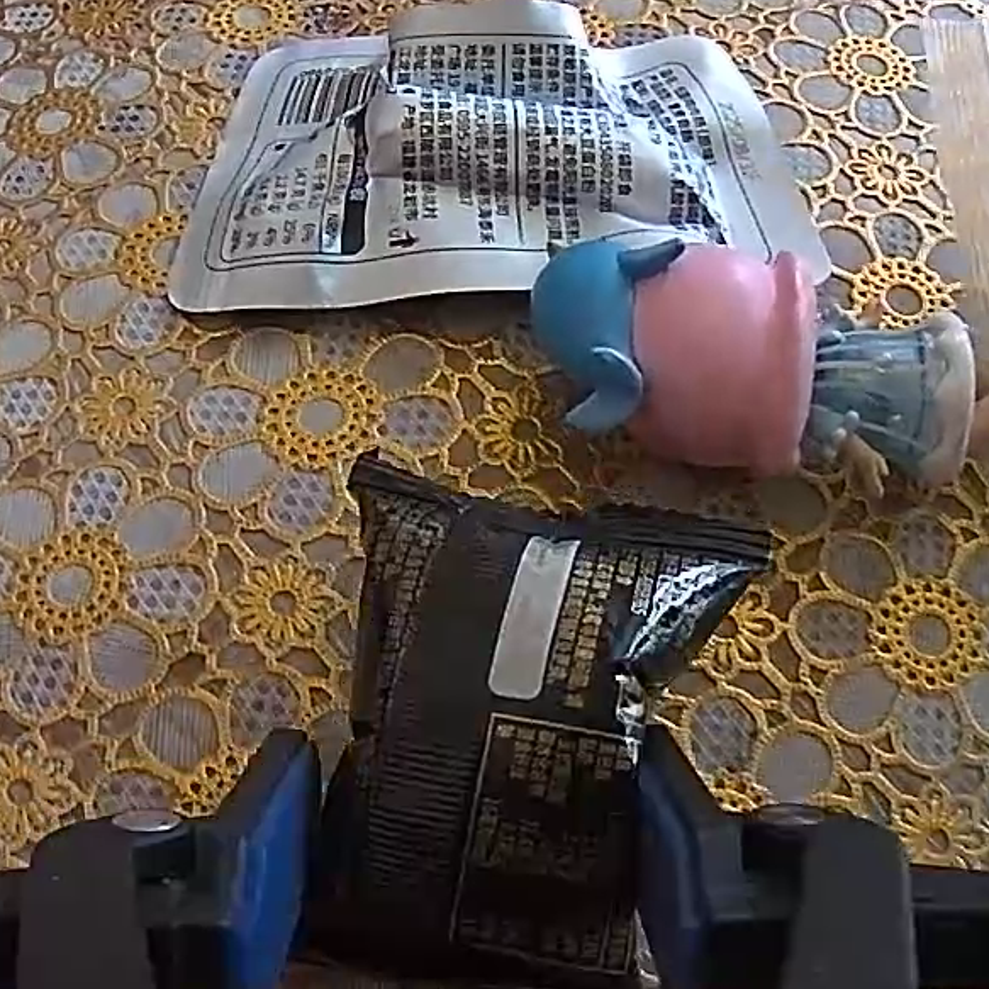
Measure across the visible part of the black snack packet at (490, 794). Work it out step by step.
Physical size ≈ 5.8 cm
Endpoints: (443, 980), (561, 516)
Size in the image = √((561 − 443)² + (980 − 516)²) = 479 px
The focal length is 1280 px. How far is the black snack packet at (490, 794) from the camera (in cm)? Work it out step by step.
Depth = focal length × physical size / size in the image = 1280 × 5.8 / 479 = 15.5 cm
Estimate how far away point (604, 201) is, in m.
0.218
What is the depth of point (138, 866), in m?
0.099
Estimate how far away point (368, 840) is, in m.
0.141
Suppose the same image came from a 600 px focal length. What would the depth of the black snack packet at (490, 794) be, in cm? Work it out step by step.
Depth = focal length × physical size / size in the image = 600 × 5.8 / 479 = 7.3 cm
